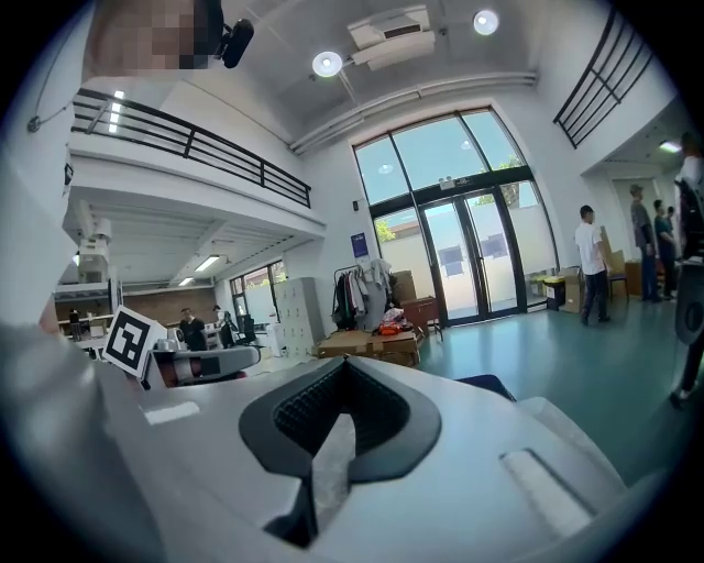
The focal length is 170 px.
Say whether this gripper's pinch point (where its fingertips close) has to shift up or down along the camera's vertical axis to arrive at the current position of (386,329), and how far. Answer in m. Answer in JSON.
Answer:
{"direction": "down", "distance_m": 0.584}

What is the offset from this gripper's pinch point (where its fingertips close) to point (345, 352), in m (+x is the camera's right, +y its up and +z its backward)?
(-0.050, -0.843, -1.784)

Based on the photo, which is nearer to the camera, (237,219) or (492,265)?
(237,219)

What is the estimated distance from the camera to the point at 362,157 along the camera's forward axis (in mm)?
3278

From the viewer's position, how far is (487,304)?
2436mm

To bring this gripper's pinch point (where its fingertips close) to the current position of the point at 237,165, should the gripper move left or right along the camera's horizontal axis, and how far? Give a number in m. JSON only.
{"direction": "left", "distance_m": 1.645}

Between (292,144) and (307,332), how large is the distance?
4.209 meters

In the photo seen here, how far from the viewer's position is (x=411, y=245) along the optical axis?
9.776 ft

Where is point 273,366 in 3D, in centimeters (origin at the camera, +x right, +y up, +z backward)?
(-157.9, -183.0, -300.1)

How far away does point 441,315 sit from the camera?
2.790 metres

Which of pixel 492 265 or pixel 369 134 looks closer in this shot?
pixel 492 265

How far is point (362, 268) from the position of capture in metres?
2.859

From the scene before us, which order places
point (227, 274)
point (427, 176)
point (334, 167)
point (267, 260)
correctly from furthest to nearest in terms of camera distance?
point (227, 274), point (267, 260), point (334, 167), point (427, 176)

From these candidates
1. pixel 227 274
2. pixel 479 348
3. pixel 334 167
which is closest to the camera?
pixel 479 348

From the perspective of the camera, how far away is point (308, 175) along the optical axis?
3.551 m

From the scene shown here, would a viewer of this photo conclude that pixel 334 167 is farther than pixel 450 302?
Yes

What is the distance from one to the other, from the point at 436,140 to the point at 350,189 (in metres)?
2.081

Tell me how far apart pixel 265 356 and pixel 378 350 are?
327.3 centimetres

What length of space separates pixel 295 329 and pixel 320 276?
123.6cm

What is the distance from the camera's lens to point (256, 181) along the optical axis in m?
2.220

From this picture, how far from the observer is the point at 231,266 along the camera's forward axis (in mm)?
4681

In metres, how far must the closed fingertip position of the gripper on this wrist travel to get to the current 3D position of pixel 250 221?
2.423

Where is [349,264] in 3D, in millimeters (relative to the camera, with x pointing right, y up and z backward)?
(-30, 247, -3213)

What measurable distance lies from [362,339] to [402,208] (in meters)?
2.442

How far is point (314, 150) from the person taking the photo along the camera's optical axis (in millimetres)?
3488

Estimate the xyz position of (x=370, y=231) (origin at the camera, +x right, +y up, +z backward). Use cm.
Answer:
(36.0, 85.2, -303.5)

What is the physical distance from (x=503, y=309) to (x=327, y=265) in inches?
135.77
